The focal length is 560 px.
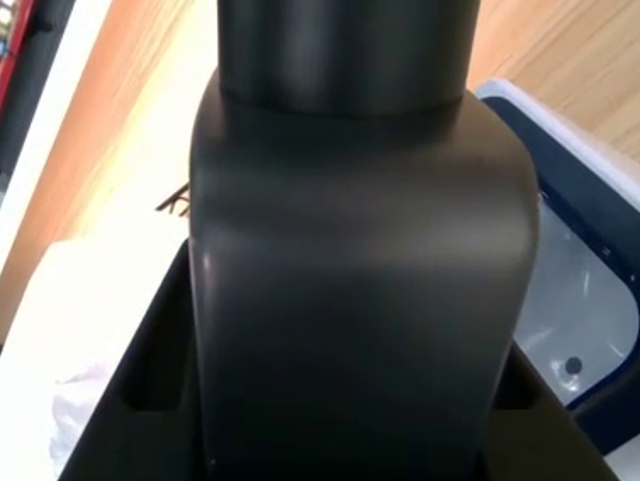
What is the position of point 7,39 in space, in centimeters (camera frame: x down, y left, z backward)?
(-77.2, 120.3, -203.9)

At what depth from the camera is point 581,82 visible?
0.736ft

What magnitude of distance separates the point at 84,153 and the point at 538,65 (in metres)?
0.43

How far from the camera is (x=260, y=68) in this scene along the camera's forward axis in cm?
6.1

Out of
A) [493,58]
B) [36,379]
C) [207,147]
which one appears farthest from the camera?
[36,379]

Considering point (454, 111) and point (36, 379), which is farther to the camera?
point (36, 379)

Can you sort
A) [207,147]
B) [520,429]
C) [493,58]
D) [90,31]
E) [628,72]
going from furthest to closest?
[90,31]
[493,58]
[628,72]
[520,429]
[207,147]

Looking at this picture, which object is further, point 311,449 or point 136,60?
point 136,60

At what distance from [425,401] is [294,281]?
23mm

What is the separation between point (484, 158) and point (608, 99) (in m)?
0.18

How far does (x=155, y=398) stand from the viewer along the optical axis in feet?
0.26

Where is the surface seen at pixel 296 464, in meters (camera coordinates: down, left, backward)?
(0.029, 0.003, -0.069)

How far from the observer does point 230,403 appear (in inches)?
2.51

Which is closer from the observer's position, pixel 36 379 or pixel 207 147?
pixel 207 147

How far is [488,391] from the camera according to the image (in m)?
0.07

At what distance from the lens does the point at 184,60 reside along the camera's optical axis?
47.5 centimetres

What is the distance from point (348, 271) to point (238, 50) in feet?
0.09

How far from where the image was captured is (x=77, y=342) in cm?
42.0

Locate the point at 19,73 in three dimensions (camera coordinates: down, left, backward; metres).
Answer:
(-0.702, 1.267, -2.234)

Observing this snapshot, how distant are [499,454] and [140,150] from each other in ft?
1.71

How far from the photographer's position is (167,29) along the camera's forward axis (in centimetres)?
45.4

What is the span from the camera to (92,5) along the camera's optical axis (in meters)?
0.34
